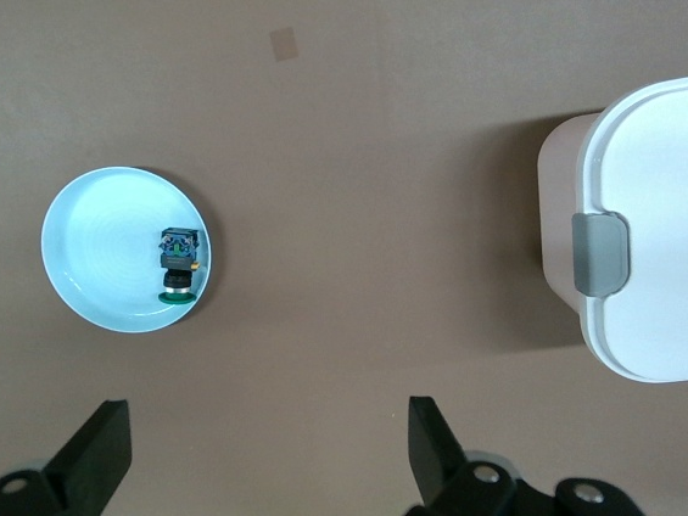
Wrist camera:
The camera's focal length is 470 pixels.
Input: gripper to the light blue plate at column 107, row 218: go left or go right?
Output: Left.
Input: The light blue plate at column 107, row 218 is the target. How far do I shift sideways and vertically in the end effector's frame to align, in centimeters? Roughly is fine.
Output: Move the gripper 20cm to the left and 4cm up.
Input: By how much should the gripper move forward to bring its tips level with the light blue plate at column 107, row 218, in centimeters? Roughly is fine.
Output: Roughly 36cm ahead of the tips.
